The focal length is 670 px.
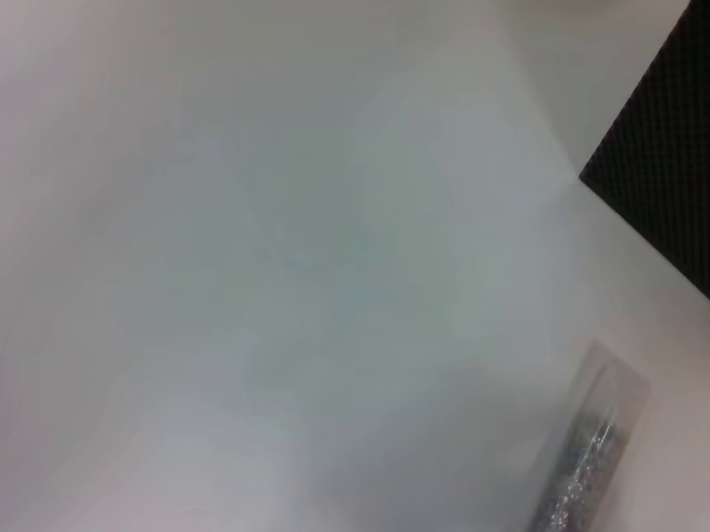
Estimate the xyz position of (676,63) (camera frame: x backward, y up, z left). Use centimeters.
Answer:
(-14.9, 4.5, -6.9)

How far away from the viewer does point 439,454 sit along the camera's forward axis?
200 millimetres

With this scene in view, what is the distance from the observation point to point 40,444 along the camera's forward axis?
0.209 m

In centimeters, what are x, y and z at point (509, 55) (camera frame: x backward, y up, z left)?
(-23.1, 7.2, -5.0)

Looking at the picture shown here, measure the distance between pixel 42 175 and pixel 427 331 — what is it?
0.141m

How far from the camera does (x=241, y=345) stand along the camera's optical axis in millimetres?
212

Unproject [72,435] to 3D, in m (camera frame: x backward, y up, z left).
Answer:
(-0.209, -0.052, 0.089)

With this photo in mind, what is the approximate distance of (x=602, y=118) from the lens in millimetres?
224

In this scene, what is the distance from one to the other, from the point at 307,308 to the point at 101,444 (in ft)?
0.246

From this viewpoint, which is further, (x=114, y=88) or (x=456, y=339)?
(x=114, y=88)

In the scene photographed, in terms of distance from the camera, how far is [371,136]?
0.227 metres

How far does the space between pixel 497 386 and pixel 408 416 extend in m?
0.028

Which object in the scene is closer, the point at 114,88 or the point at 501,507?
the point at 501,507

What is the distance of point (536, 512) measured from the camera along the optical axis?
19.3cm

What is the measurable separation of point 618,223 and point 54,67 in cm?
20.1

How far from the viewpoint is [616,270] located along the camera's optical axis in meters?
0.211

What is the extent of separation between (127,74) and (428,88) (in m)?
0.106

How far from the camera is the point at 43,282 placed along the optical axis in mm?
222

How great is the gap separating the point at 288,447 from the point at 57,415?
0.073 metres

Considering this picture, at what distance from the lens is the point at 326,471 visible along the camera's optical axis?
7.92 inches
